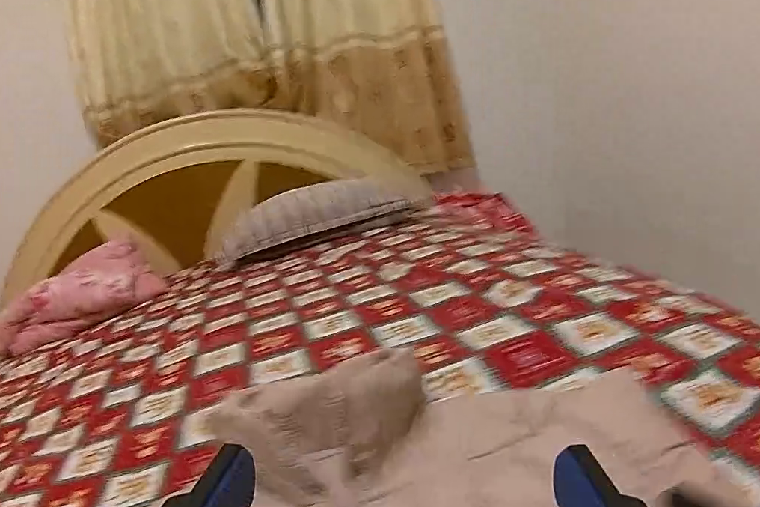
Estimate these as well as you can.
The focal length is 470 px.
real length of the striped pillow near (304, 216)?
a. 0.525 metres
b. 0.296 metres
a
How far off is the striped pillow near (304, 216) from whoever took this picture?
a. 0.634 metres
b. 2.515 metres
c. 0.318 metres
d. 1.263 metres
d
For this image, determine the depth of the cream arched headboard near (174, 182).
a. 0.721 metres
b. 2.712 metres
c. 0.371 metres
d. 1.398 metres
d
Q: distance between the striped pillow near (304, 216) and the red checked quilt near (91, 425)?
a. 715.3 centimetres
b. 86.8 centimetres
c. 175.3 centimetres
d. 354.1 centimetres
b
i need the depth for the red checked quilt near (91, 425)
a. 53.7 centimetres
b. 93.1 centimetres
a
